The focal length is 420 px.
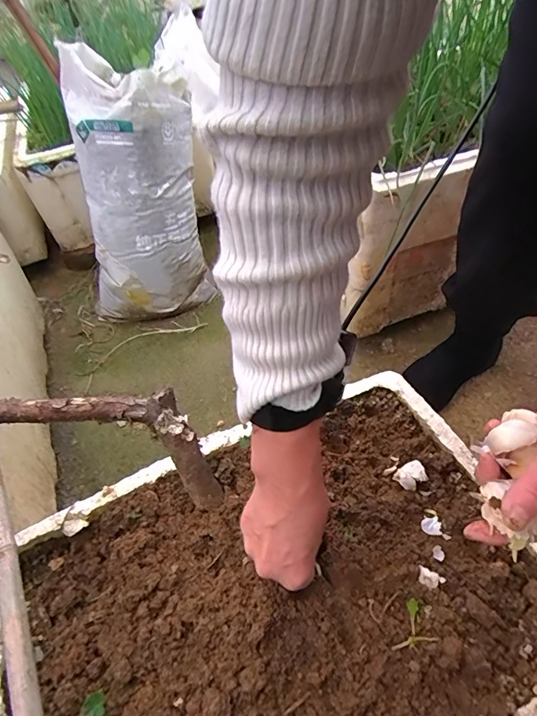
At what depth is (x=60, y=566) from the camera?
1.431 feet

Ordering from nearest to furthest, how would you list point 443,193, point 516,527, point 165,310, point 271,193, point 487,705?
point 271,193
point 516,527
point 487,705
point 443,193
point 165,310

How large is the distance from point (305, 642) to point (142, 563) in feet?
0.536

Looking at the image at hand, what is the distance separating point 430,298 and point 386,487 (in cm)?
45.4

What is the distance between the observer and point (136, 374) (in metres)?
0.847

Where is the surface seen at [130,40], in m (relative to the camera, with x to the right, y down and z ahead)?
(-0.325, -0.751, 0.982)

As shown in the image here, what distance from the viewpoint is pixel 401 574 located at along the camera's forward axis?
1.255 ft

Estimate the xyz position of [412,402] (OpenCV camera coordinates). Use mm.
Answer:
(167, 52, 483)

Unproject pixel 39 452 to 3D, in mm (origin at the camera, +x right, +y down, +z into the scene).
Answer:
(-331, 136, 600)

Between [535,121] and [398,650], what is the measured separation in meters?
0.509

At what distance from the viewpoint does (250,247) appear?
9.47 inches

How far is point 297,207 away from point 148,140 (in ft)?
1.967

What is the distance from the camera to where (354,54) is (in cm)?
17.8

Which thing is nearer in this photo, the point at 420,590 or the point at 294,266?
the point at 294,266

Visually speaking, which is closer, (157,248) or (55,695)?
(55,695)

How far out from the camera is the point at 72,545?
0.440 metres

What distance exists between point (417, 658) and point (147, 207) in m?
0.757

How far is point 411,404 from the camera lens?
484mm

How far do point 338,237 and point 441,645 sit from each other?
33.1 cm

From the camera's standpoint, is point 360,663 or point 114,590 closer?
point 360,663

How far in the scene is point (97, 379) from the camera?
0.840 meters

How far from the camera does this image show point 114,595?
1.281 feet

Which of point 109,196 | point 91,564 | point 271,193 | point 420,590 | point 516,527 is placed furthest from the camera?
point 109,196
